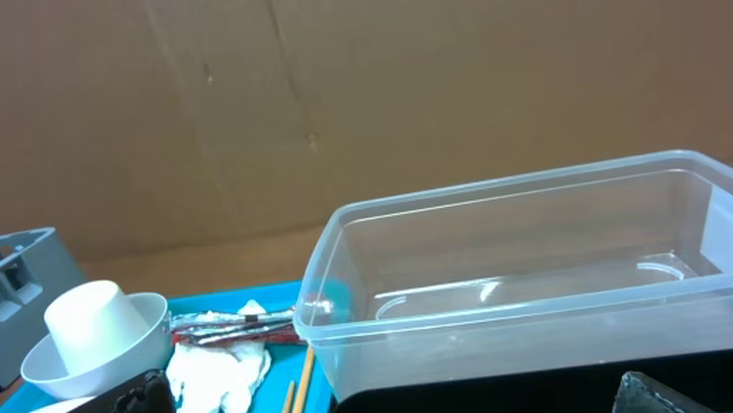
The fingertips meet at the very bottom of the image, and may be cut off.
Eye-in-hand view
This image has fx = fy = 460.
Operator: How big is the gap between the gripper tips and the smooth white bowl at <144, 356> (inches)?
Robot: 14.4 in
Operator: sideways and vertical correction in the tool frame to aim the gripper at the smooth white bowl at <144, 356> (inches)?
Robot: left: 8.3 in, then down: 7.4 in
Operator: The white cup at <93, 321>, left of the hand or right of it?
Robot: left
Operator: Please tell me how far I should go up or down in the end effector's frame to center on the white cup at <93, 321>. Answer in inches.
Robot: down: 6.0 in
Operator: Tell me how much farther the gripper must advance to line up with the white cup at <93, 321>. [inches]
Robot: 9.2 in
